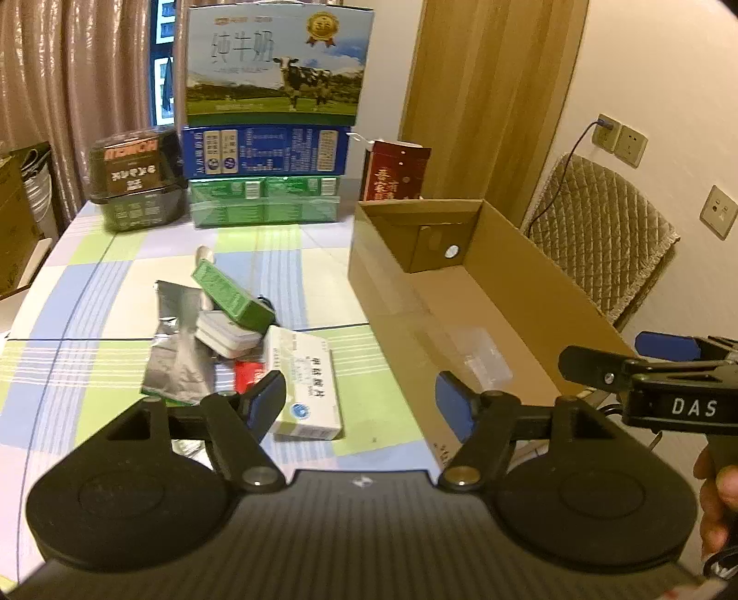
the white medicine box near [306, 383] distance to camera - 13.2 inches
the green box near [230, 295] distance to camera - 14.9 inches
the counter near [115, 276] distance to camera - 17.5 inches
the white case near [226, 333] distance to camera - 13.5 inches
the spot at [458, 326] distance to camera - 18.6 inches
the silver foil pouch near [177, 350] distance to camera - 12.8 inches
